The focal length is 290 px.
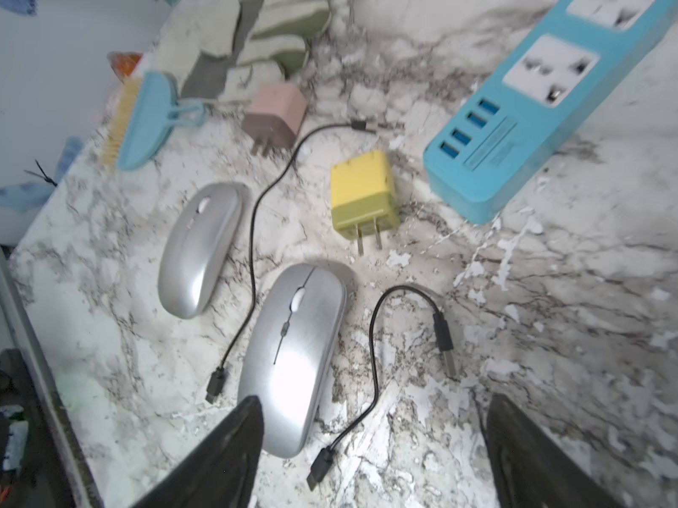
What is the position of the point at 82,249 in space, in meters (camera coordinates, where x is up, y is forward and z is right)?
(0.005, 0.359, -0.292)

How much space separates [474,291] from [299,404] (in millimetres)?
119

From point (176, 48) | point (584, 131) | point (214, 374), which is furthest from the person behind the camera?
point (176, 48)

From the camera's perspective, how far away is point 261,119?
0.238 metres

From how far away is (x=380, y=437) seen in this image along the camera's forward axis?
163mm

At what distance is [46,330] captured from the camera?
0.347 metres

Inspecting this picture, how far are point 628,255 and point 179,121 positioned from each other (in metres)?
0.396

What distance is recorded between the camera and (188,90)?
0.340 metres

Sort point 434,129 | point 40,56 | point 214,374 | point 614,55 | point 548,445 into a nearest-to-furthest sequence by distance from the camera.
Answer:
1. point 548,445
2. point 614,55
3. point 434,129
4. point 214,374
5. point 40,56

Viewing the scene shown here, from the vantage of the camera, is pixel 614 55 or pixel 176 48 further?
pixel 176 48

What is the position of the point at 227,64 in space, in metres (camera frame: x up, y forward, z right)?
(0.191, 0.319, -0.118)

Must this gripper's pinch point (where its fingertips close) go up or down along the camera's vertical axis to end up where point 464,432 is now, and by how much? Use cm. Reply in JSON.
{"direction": "down", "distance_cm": 3.8}

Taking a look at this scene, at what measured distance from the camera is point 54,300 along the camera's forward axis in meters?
0.357

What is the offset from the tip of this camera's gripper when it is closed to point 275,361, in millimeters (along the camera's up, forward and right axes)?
(-10, 81, -47)

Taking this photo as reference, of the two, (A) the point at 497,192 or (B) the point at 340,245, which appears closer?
(A) the point at 497,192

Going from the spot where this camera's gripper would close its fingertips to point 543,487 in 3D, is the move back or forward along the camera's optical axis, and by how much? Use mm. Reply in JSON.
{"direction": "back", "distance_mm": 34}

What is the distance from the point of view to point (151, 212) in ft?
1.049

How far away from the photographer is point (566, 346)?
0.132 meters

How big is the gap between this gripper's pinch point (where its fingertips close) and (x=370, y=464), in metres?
0.091

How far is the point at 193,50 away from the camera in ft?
1.182

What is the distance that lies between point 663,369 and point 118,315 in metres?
0.403

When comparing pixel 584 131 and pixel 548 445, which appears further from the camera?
pixel 584 131

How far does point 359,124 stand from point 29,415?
0.390 m

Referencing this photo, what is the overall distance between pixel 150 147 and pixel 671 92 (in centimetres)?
44.0

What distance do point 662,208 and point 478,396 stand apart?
129 mm

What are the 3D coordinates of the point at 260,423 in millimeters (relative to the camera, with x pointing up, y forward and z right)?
(-50, 93, -24)

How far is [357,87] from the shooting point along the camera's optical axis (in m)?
0.238
